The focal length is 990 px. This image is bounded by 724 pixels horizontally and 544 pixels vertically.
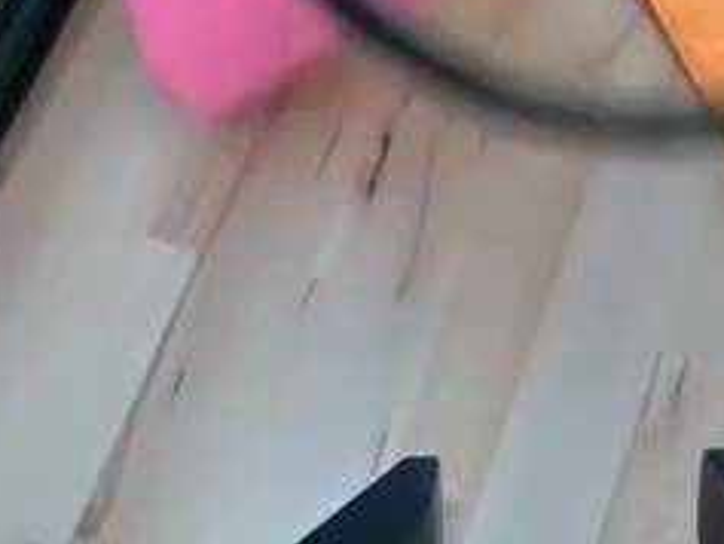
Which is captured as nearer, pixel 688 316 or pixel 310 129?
pixel 688 316

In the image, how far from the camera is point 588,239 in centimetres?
36.9

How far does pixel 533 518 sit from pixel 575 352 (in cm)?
6.2

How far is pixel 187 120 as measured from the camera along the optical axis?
408 millimetres

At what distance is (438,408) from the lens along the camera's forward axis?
355 millimetres

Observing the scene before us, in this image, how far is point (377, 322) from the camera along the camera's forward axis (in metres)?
0.369

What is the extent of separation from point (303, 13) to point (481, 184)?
3.69 inches

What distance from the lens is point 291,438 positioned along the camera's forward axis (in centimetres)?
35.9

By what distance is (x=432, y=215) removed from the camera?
38.0 centimetres

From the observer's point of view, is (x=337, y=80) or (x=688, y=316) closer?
(x=688, y=316)

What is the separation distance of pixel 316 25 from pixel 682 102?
147 mm

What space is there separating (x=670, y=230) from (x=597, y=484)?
100 millimetres

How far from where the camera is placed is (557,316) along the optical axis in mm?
361

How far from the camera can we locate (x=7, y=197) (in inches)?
16.04

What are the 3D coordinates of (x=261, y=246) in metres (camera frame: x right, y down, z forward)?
(-0.037, -0.009, 0.386)

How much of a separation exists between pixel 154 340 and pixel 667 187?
20.2 centimetres

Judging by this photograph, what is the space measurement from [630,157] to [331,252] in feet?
0.397

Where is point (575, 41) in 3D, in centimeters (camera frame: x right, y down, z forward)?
(8.7, -9.3, 39.7)

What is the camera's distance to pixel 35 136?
0.415 m

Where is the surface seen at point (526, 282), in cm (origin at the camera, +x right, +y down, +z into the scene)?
(6.2, 0.4, 36.7)
